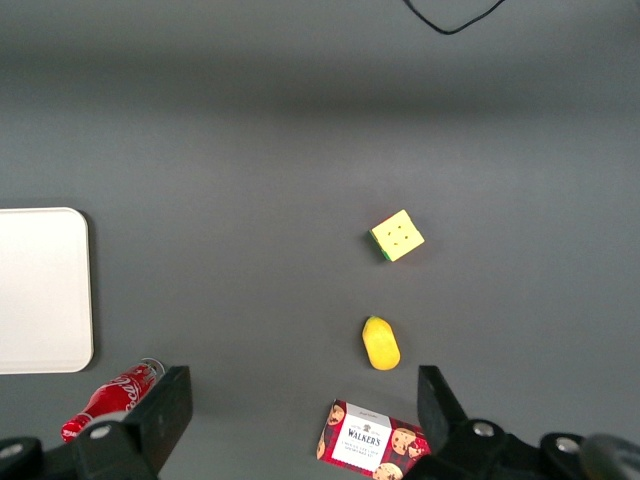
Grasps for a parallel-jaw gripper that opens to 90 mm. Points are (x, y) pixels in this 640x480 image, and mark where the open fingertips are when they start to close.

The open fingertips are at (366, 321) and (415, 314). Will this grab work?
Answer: No

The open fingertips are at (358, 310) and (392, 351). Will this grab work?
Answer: No

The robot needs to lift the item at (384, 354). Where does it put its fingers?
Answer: [[359, 347], [398, 335]]

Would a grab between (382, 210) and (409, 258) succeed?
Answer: Yes

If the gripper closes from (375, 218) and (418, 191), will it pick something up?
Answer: No

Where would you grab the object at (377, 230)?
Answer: [[372, 249], [415, 221]]

